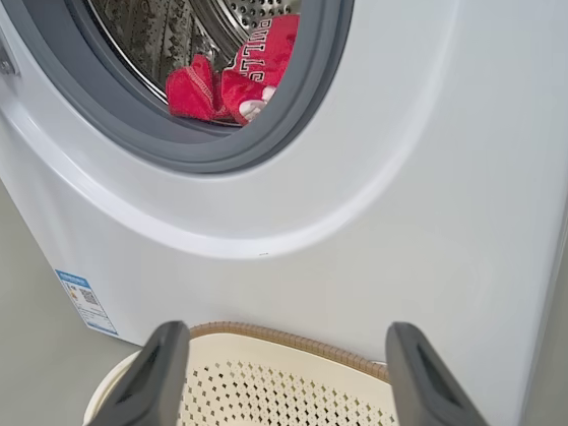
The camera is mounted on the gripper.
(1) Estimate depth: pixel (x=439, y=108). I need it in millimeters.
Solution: Roughly 309 millimeters from the viewpoint.
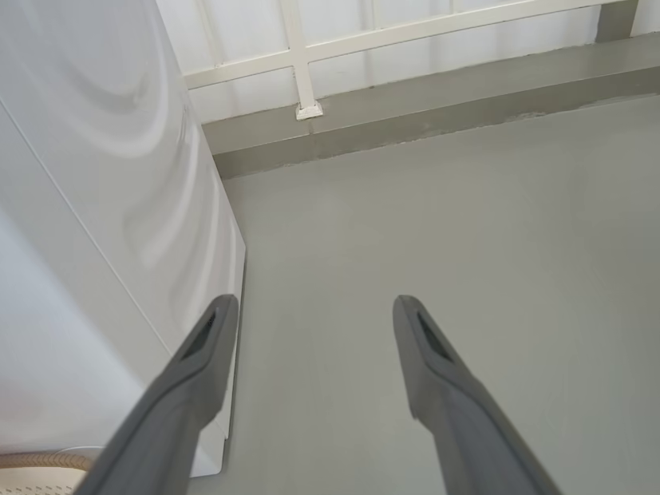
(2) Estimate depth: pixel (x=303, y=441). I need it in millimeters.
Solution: Roughly 474 millimeters from the viewpoint.
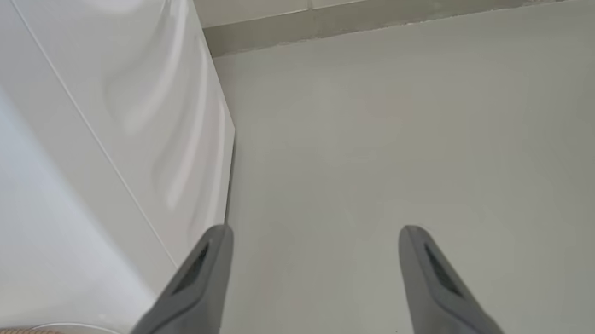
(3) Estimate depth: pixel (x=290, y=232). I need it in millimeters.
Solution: Roughly 605 millimeters from the viewpoint.
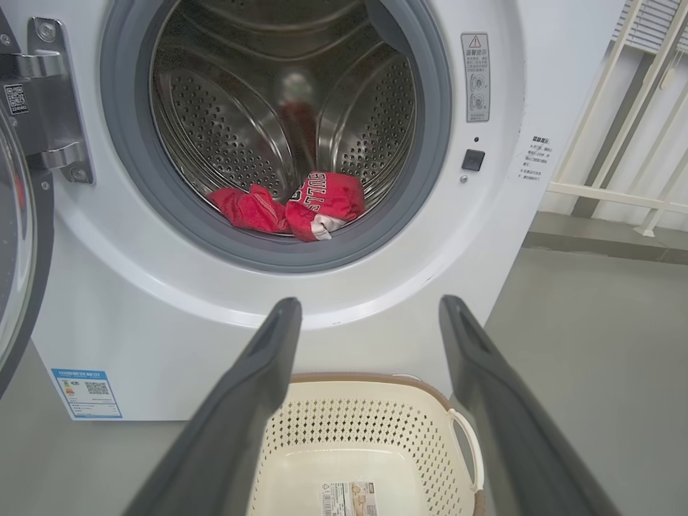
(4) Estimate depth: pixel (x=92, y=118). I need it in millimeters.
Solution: Roughly 343 millimeters from the viewpoint.
